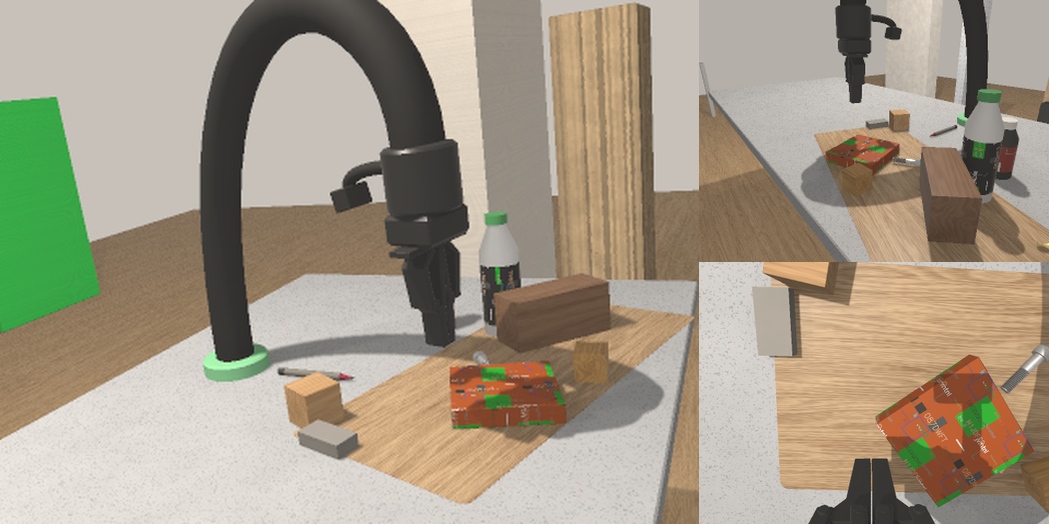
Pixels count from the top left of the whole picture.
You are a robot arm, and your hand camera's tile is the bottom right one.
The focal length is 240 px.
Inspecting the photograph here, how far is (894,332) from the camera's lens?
0.22m

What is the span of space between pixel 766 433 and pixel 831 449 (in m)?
0.07

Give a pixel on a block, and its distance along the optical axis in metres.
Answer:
(774, 321), 0.204 metres

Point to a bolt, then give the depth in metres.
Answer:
[1028, 366], 0.225 metres

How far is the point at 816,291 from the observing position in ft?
0.70

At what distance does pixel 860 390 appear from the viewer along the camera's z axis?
0.24m

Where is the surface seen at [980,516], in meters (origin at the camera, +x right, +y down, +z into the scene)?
(0.124, 0.143, 0.284)

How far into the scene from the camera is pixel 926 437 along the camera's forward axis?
230 millimetres

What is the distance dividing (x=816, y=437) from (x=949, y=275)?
20.3cm

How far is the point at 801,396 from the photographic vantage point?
23.9 cm

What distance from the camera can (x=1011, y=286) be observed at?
8.49 inches

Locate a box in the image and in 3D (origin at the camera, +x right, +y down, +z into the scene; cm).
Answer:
(954,431), at (7.7, 3.7, 22.9)

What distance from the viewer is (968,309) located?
22.0cm

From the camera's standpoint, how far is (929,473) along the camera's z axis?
0.789ft

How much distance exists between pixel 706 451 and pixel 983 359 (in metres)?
0.30

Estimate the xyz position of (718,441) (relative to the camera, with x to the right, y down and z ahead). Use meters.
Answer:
(-0.162, 0.050, 0.250)
